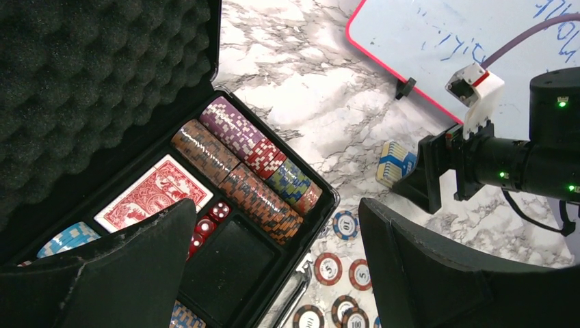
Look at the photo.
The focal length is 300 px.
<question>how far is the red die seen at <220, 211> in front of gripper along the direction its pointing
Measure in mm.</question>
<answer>85</answer>
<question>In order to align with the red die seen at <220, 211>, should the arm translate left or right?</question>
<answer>left</answer>
